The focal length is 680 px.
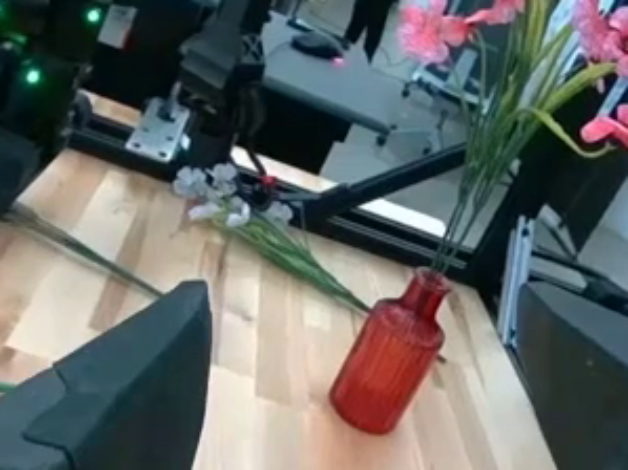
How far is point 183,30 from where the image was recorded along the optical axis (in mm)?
1020

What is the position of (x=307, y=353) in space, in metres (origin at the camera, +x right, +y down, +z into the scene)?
(-0.006, 0.099, 0.578)

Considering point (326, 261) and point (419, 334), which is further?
point (326, 261)

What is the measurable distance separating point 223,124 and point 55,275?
26.4cm

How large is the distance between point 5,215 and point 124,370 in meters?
0.550

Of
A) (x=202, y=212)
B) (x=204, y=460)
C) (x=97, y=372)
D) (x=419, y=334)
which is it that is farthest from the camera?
(x=202, y=212)

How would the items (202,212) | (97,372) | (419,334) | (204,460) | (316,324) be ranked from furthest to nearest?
1. (202,212)
2. (316,324)
3. (419,334)
4. (204,460)
5. (97,372)

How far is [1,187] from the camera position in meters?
0.483

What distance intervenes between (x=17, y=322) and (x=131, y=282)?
0.108 meters

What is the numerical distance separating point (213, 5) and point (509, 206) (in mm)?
534

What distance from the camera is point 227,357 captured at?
530 millimetres

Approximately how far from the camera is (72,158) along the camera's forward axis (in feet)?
2.309

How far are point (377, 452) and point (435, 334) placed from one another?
0.096 m

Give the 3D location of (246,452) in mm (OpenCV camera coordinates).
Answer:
(-44, 142, 455)

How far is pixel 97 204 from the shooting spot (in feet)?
2.119

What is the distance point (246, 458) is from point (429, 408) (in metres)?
0.190

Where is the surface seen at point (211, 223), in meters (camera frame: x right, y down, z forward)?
(-0.107, -0.013, 0.703)

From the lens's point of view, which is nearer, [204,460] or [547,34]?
[547,34]

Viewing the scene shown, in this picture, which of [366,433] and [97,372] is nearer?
[97,372]

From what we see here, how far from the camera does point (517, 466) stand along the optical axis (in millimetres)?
561

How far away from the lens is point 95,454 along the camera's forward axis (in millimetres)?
63

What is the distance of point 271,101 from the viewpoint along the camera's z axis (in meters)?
1.054

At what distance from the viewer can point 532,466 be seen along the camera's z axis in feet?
1.868
